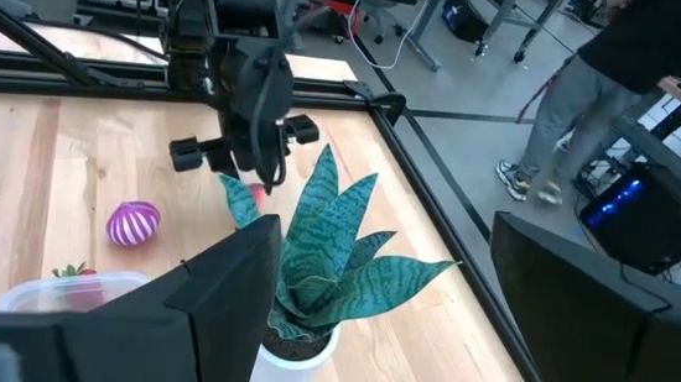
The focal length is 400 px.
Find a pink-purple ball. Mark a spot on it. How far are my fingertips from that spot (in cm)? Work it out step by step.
Where the fingertips would meet: pixel (386, 228), depth ≈ 10.9 cm
Pink-purple ball: pixel (134, 221), depth ≈ 44.9 cm
Ahead = object depth − fingertip depth = 44.9 − 10.9 = 34.0 cm
Right of the fingertips ≈ -25.2 cm
Down from the fingertips ≈ 5.1 cm
Distance = √(ahead² + right² + down²) = √(34.0² + (-25.2)² + 5.1²) = 42.6 cm
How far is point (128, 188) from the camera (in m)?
0.52
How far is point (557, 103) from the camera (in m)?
2.00
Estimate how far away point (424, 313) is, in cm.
54.6
